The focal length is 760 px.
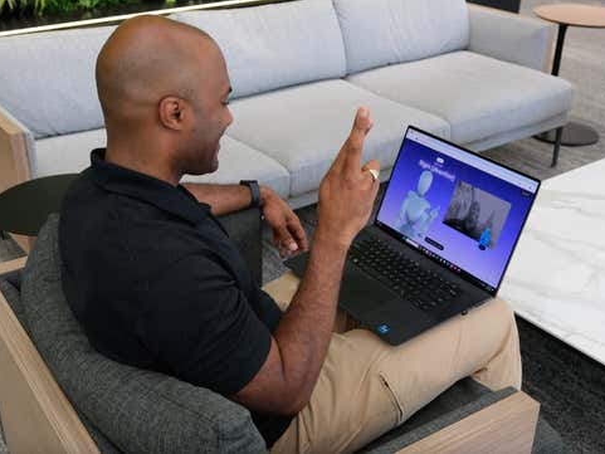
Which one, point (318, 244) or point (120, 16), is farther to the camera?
point (120, 16)

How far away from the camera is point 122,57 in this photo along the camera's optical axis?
1112 mm

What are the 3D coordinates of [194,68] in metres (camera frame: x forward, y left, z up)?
(1.13, 0.16, 0.23)

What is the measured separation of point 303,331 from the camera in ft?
3.77

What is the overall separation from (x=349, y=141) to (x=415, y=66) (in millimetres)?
2535

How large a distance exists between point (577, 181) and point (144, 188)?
175 cm

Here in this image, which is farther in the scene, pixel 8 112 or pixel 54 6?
pixel 54 6

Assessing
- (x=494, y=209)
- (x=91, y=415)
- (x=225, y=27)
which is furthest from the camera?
(x=225, y=27)

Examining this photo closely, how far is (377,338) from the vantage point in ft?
4.86

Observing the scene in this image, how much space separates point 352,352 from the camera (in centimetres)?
144

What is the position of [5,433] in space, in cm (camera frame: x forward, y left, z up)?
(154, 60, -42)

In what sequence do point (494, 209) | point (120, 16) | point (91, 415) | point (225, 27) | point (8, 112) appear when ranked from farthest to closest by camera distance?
1. point (120, 16)
2. point (225, 27)
3. point (8, 112)
4. point (494, 209)
5. point (91, 415)

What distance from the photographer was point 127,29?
3.76 ft

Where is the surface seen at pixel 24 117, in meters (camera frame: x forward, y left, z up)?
(2.62, 0.96, 0.38)

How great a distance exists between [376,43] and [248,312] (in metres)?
2.67

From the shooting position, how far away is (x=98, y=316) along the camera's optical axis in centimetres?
105

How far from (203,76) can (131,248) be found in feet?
0.95

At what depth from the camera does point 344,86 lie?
3300 millimetres

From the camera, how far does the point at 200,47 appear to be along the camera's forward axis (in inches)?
45.0

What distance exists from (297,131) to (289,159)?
0.67ft

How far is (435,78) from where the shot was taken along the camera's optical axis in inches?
134

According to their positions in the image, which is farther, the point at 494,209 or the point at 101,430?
the point at 494,209

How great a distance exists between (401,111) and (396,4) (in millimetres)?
805
